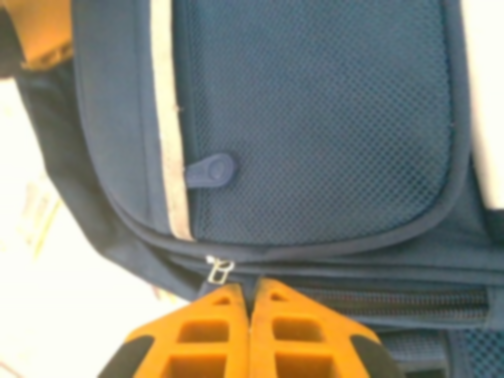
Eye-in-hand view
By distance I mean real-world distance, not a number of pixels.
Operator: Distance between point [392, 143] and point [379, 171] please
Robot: Going straight from point [392, 143] to point [379, 171] covers 1.0 cm.
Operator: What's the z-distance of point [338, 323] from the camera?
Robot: The camera is separated from point [338, 323] by 6.8 cm.
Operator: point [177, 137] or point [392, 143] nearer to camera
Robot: Comparing point [177, 137] and point [392, 143], the smaller distance from the camera belongs to point [392, 143].
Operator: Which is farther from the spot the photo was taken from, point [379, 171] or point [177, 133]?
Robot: As for point [379, 171] and point [177, 133], the farther away is point [177, 133].
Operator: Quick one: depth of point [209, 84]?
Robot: Along the camera's viewing axis, point [209, 84] is 11.4 cm out.
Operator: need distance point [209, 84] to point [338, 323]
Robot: The 3D distance between point [209, 84] and point [338, 323] comes to 8.9 cm.
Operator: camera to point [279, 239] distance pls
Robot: In this image, the depth of point [279, 239] is roughly 10.5 cm.
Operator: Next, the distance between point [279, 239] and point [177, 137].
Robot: Taking depth into account, point [279, 239] and point [177, 137] are 5.4 cm apart.
